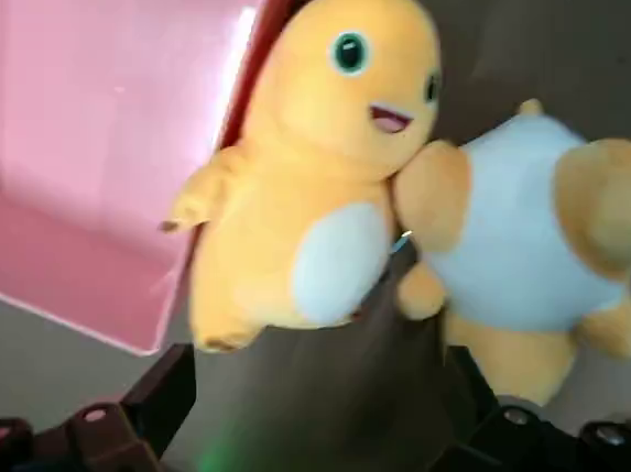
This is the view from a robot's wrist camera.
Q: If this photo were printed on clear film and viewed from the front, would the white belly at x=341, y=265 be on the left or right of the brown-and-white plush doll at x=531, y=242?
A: Left.
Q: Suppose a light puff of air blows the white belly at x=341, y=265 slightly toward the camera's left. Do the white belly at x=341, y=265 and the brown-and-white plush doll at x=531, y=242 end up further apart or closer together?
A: Further apart.
